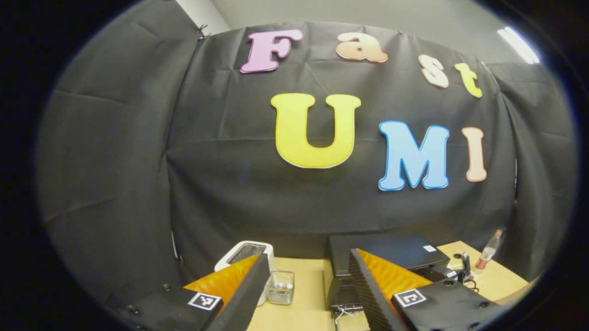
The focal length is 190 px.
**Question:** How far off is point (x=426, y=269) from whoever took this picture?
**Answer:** 319 mm

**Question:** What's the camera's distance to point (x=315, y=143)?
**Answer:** 686 mm

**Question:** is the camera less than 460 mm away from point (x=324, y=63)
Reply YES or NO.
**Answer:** NO

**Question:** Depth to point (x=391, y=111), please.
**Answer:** 648 mm

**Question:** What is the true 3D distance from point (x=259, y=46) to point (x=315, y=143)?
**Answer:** 632 mm

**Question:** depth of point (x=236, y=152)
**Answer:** 703 mm

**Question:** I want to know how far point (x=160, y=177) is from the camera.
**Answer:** 638 mm

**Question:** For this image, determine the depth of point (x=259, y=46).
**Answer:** 712 mm

